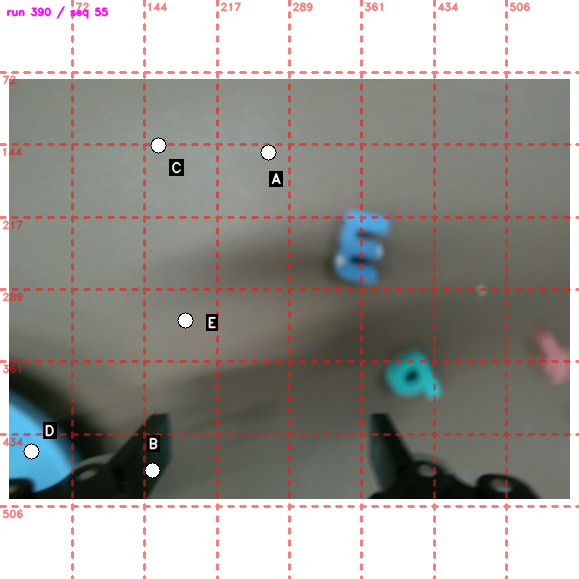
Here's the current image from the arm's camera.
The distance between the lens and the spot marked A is 18 centimetres.
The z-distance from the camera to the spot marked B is 13 centimetres.
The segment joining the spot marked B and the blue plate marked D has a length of 11 centimetres.
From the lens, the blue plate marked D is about 19 centimetres away.
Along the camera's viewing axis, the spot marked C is 17 centimetres out.
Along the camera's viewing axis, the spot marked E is 19 centimetres out.
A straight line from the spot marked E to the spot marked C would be 9 centimetres long.
